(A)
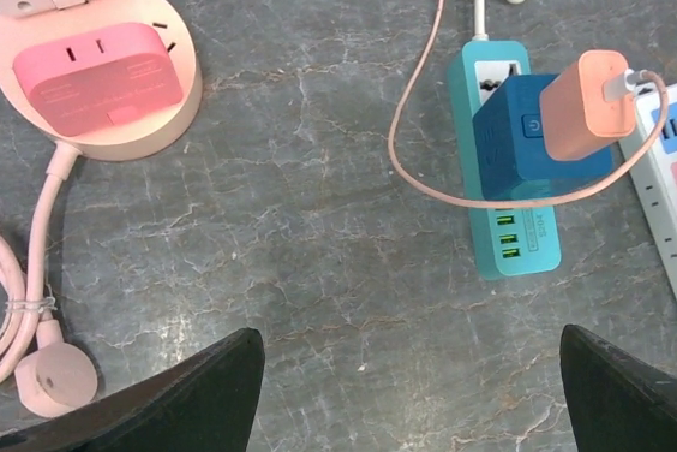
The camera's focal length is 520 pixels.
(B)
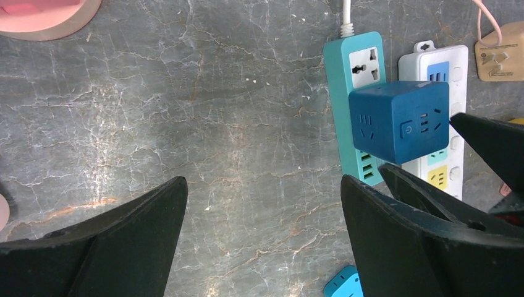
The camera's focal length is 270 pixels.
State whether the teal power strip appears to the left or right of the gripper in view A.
right
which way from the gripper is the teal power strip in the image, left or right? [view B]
right
